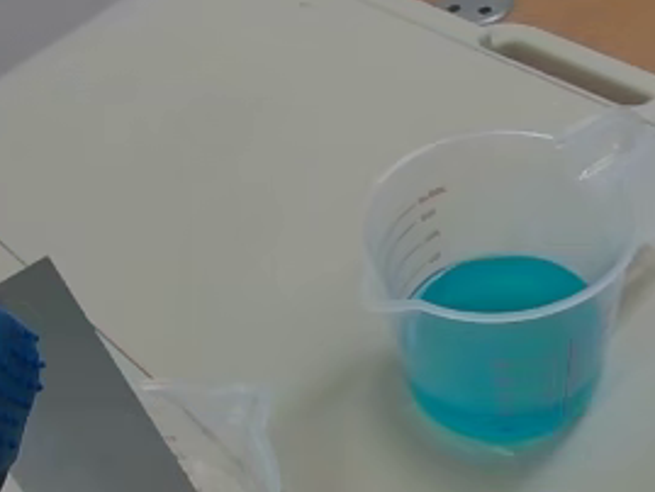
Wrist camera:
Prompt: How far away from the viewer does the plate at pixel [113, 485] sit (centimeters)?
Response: around 28.5cm

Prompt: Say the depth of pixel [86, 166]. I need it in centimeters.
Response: around 51.6cm

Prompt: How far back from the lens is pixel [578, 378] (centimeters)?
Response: around 33.3cm

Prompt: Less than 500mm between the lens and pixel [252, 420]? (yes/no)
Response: yes

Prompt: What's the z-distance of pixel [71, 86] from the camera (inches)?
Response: around 22.5in

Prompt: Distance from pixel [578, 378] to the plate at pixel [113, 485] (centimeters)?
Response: around 16.2cm

